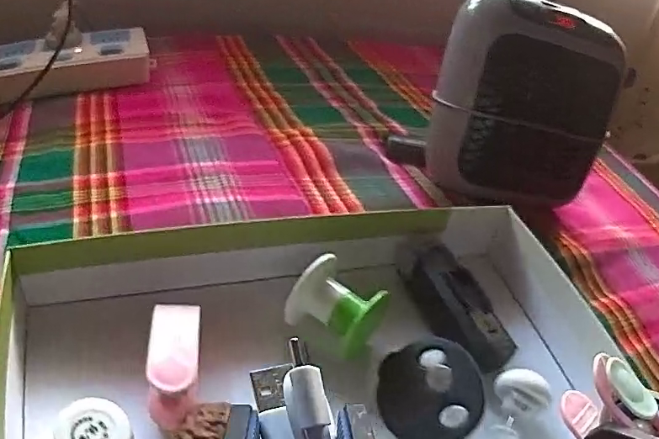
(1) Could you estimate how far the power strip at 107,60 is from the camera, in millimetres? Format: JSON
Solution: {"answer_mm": 350}
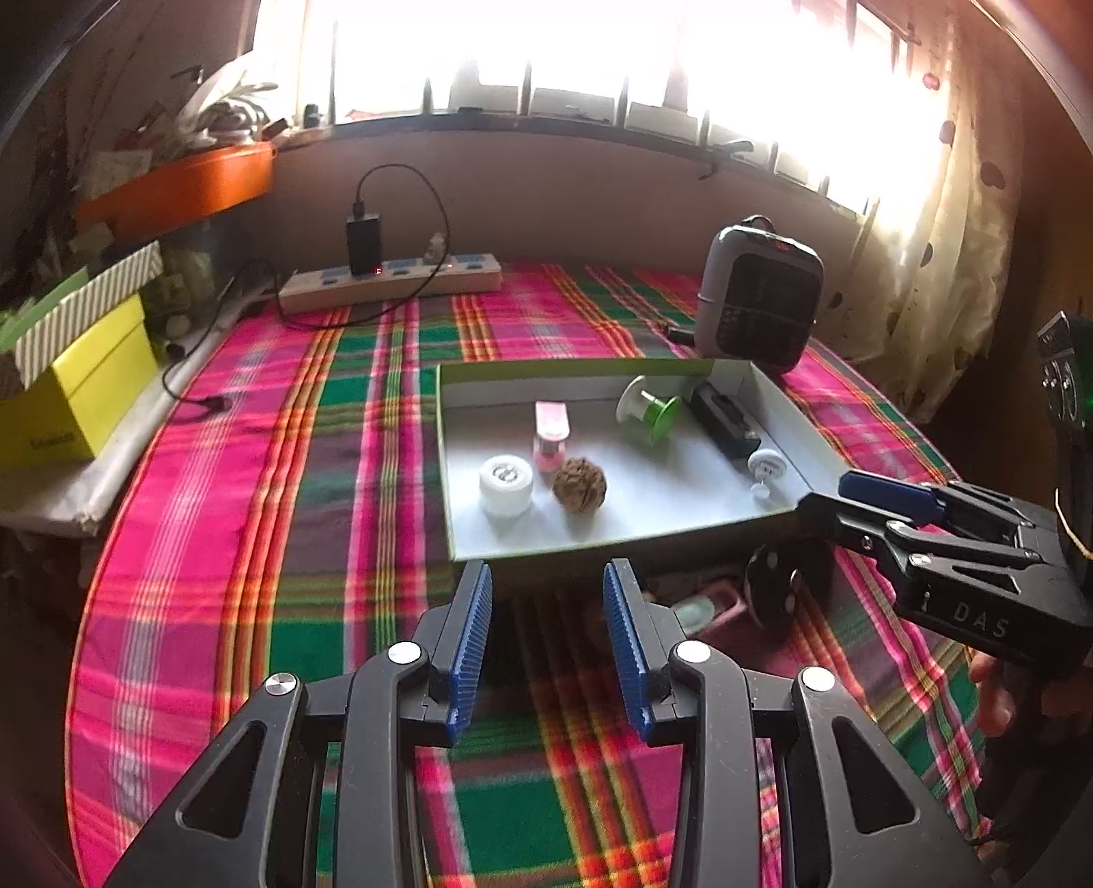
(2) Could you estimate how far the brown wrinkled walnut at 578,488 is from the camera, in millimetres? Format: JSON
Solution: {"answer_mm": 202}
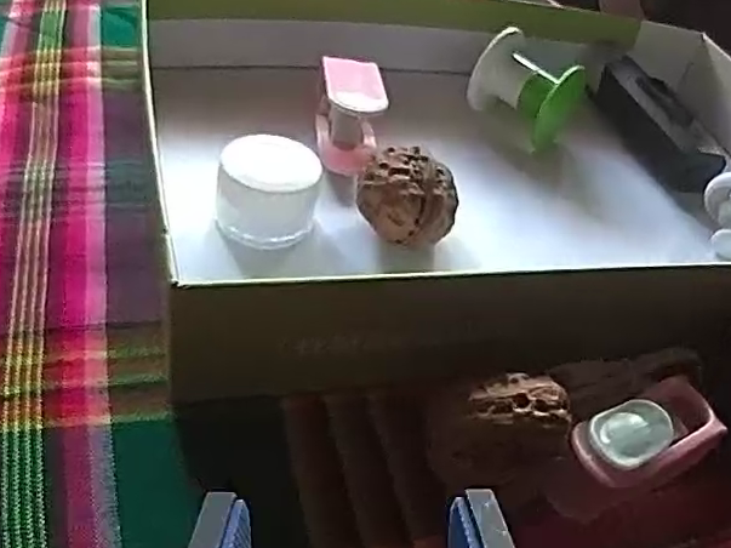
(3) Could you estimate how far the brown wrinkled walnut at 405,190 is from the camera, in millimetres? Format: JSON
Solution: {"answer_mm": 187}
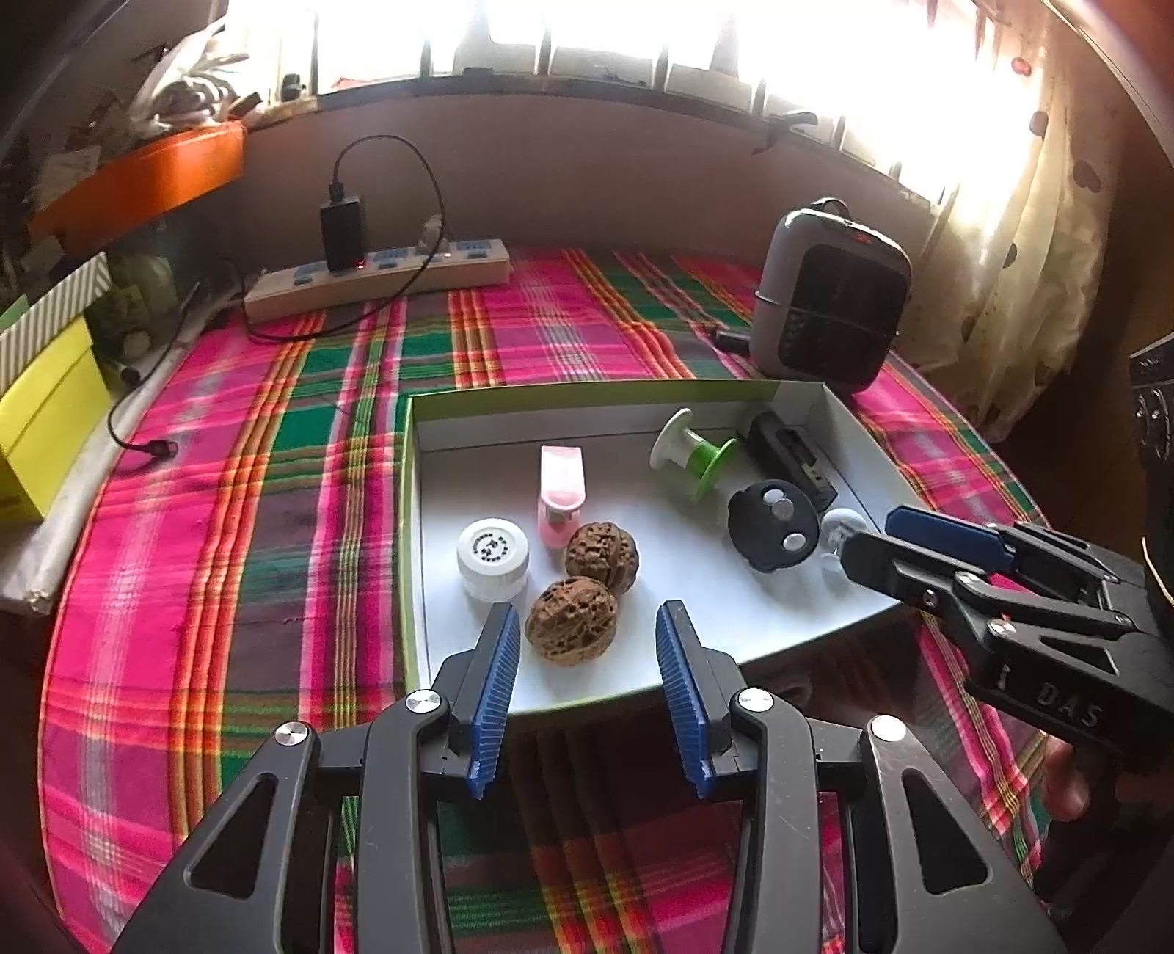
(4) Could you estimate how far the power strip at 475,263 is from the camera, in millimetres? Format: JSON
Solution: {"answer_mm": 353}
